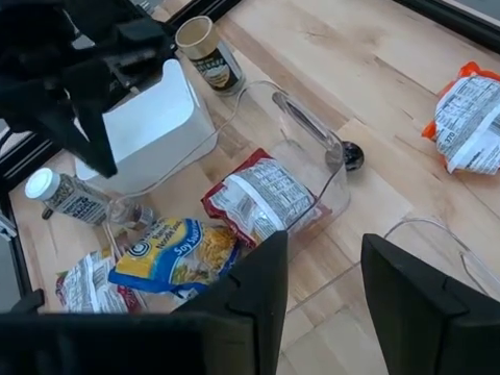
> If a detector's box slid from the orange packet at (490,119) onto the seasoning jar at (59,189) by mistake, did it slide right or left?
left
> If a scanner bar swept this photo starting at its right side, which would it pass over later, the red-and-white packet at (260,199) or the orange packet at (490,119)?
the red-and-white packet
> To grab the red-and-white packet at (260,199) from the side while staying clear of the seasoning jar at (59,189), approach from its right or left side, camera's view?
right
